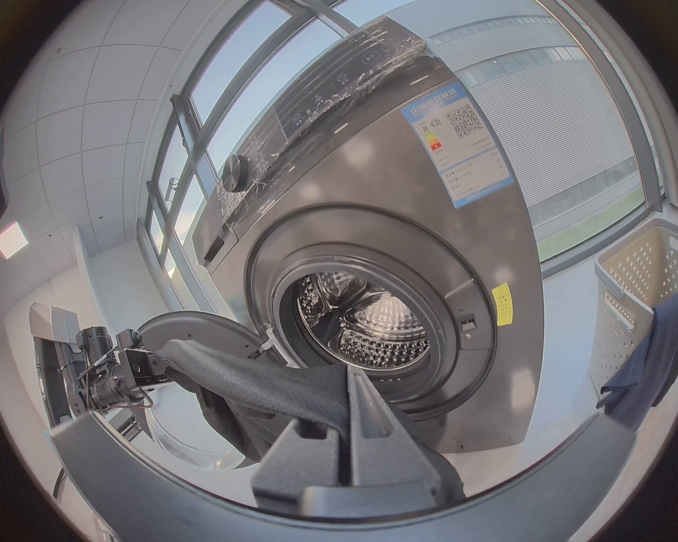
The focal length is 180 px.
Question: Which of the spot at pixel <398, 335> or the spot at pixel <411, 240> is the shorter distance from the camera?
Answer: The spot at pixel <411, 240>

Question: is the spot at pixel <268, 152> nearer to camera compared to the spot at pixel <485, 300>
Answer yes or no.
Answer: No

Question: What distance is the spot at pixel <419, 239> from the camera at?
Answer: 19 centimeters

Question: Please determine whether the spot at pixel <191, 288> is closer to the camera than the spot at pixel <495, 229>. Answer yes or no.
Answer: No

